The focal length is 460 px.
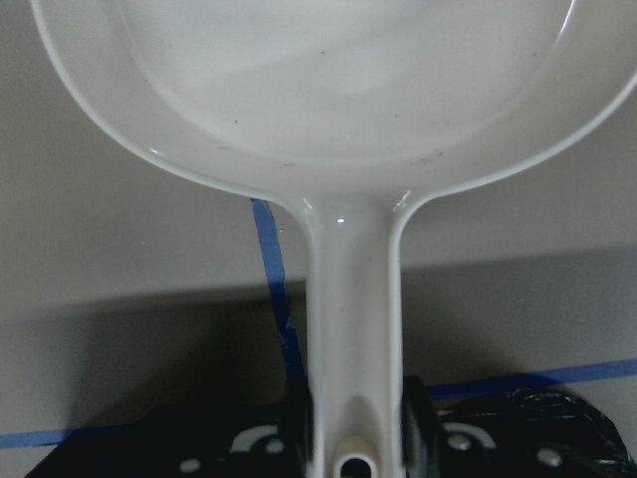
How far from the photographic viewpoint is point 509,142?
18.4 centimetres

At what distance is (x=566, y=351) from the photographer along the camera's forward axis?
9.67 inches

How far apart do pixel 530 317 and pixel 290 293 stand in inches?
4.98

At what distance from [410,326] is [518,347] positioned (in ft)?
0.19

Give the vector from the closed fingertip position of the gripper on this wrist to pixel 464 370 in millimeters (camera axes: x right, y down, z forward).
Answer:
(66, 13, 91)

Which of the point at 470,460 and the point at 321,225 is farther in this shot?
the point at 321,225

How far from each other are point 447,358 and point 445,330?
0.65 inches

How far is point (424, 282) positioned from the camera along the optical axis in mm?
240

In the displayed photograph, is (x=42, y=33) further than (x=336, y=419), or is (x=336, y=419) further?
(x=42, y=33)

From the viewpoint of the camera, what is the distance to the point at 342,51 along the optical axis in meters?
0.20

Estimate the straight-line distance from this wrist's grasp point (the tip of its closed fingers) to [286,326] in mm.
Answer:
96

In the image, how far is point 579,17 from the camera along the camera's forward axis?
0.613 feet

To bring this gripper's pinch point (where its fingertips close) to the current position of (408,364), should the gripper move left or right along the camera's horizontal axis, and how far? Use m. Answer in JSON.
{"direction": "right", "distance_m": 0.036}

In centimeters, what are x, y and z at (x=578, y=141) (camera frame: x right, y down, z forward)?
(12.2, -4.7, 21.8)

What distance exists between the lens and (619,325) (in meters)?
0.24

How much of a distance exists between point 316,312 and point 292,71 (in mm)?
110

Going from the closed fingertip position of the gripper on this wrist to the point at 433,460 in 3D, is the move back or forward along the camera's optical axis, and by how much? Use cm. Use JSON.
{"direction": "back", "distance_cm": 3.9}

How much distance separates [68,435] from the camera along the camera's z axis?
0.28m

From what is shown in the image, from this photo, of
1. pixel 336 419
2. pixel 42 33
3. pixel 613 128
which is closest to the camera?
pixel 336 419

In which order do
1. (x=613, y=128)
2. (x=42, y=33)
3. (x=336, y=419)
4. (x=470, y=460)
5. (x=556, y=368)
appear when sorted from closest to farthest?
(x=470, y=460)
(x=336, y=419)
(x=42, y=33)
(x=613, y=128)
(x=556, y=368)

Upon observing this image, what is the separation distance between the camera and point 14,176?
0.24 metres

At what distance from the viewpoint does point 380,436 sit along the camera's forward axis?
14.6cm

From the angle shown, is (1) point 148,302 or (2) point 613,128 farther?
(1) point 148,302

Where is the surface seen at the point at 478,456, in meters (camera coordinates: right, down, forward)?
(0.037, 0.051, 0.108)

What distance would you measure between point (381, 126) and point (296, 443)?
13.6 centimetres

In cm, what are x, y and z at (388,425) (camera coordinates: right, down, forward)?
(2.2, 5.9, 14.6)

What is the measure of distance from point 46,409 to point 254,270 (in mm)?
157
